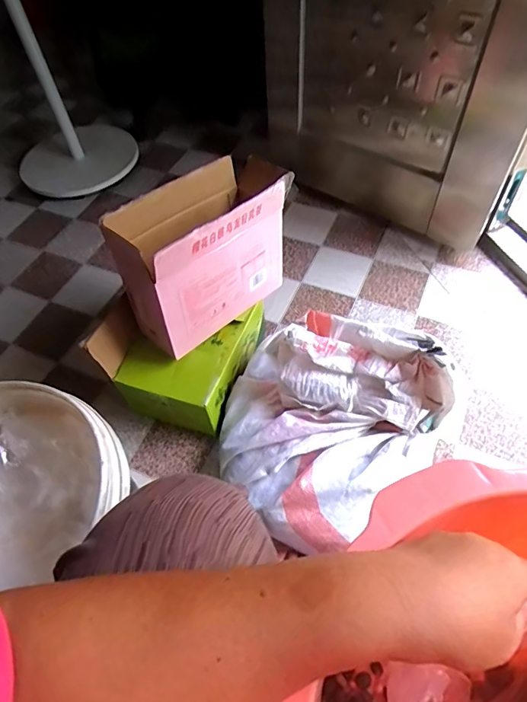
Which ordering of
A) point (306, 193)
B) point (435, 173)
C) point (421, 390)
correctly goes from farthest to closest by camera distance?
point (306, 193) → point (435, 173) → point (421, 390)

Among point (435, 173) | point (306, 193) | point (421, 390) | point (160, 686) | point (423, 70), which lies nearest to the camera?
point (160, 686)

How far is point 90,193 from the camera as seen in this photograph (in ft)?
3.987

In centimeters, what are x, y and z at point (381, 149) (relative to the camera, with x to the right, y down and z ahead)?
(27.4, -46.7, 103.3)

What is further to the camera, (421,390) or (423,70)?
(423,70)

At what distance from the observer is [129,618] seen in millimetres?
231

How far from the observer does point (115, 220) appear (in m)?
0.663

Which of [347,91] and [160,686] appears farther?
[347,91]

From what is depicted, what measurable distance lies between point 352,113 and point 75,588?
1.070 metres

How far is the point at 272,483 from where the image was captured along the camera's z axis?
0.709m

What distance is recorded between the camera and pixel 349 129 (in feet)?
3.513

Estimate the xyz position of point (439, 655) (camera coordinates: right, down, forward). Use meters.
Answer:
(0.091, 0.157, 0.230)

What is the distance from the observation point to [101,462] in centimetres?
47.2

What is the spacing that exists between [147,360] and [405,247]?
2.309 ft

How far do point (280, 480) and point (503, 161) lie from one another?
2.446 ft

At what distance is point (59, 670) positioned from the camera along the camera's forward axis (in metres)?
0.210

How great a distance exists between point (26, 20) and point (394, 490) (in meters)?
1.616

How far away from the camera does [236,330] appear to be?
0.841 m

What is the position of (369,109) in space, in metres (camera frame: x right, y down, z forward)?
(0.232, -0.528, 0.974)

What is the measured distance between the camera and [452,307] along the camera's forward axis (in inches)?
39.17

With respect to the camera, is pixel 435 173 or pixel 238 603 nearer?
pixel 238 603

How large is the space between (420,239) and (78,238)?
2.870 feet

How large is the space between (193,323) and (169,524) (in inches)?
19.19
